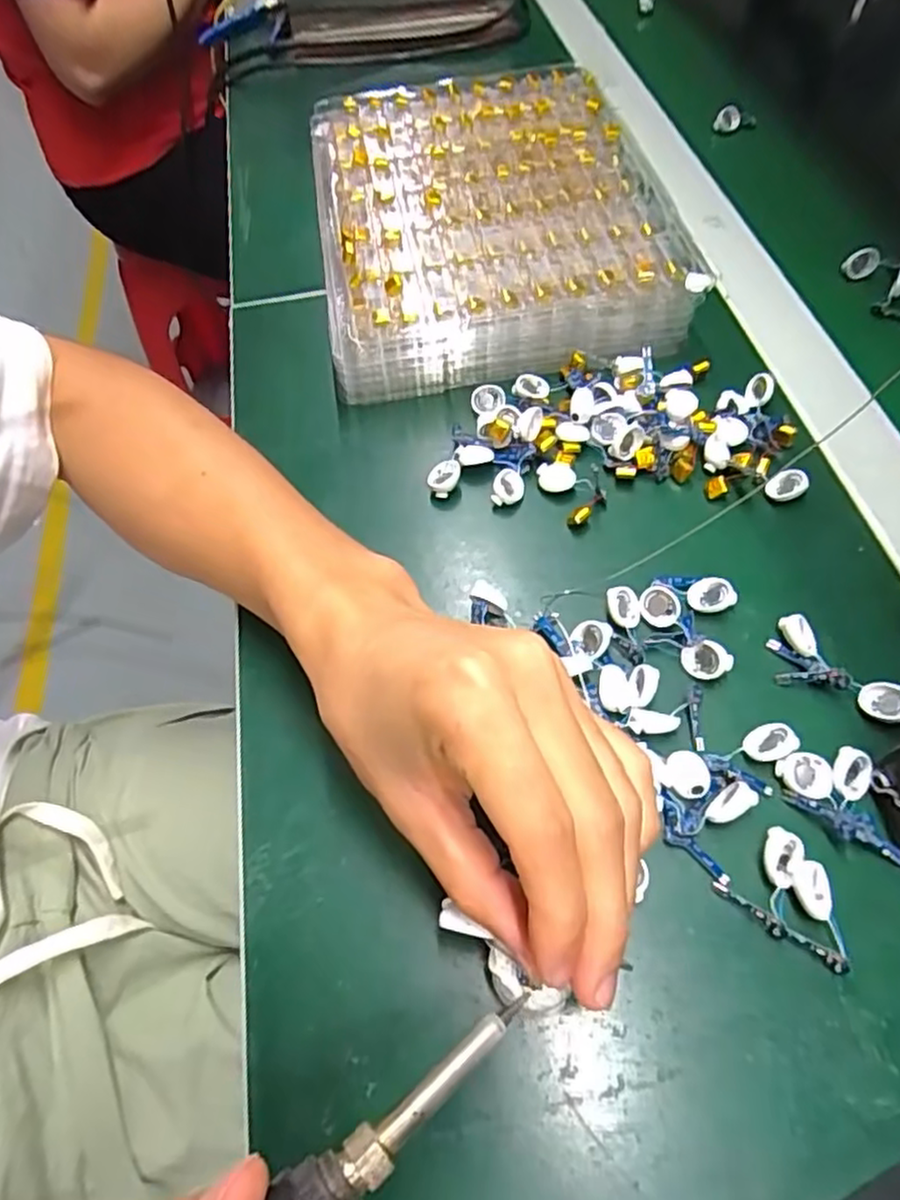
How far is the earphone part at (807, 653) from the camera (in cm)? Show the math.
Opposite edges: (785, 616), (842, 690)
Real size ≈ 3.8 cm
Size in the image = sqrt((842 - 785)^2 + (690 - 616)^2) = 93 px
Focal length ≈ 690 px
Distance from the camera = focal length * real size / size in the image = 690 * 3.8 / 93 = 28.2 cm
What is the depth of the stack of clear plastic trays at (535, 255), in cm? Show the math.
Opposite edges: (327, 326), (708, 266)
Real size ≈ 24.0 cm
Size in the image = sqrt((708 - 327)^2 + (326 - 266)^2) = 386 px
Distance from the camera = focal length * real size / size in the image = 690 * 24.0 / 386 = 42.9 cm
